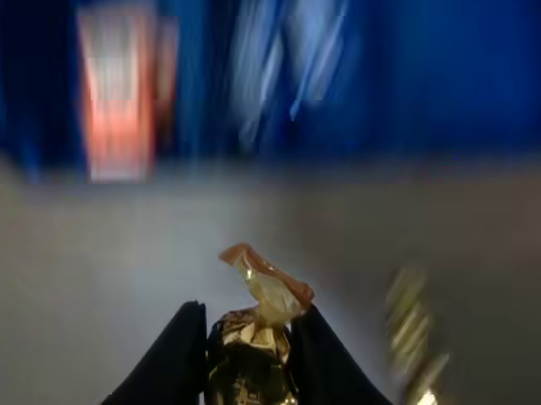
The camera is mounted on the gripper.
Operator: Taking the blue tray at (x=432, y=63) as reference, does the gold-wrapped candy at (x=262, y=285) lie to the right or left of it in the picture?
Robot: left
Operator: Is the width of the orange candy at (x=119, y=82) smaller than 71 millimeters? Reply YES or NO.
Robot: YES
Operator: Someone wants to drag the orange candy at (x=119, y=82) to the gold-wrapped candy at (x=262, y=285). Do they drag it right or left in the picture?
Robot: right
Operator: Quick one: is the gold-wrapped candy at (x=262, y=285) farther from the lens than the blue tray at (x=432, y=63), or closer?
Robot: closer
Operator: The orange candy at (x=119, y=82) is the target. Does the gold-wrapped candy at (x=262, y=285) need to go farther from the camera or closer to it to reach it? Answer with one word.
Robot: farther
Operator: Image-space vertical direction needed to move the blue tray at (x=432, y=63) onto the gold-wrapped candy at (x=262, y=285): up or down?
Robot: down
